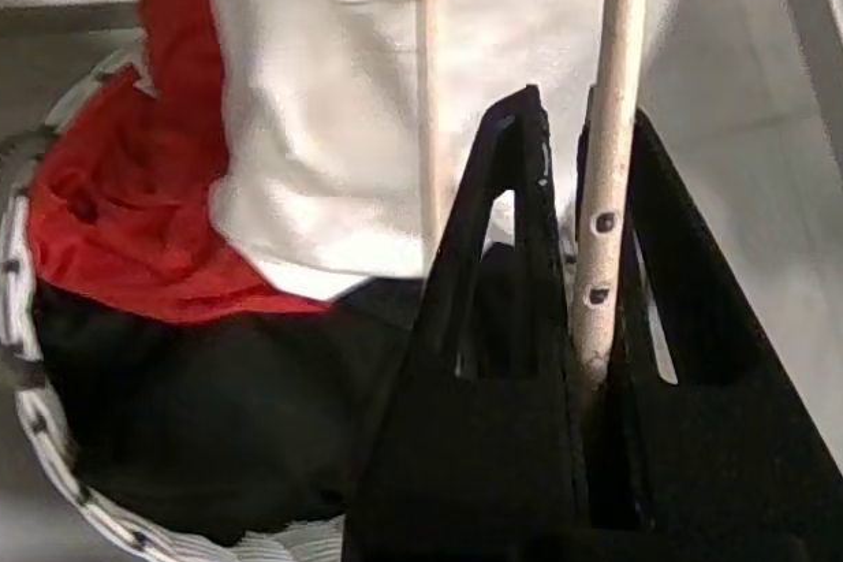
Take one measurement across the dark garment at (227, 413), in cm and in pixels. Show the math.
Actual span: about 12.9 cm
Opposite edges: (226, 316), (230, 543)
Span in pixels = sqrt((230 - 226)^2 + (543 - 316)^2) = 227 px
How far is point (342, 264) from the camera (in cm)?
42.4
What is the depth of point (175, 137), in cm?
45.4
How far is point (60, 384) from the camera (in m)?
0.456
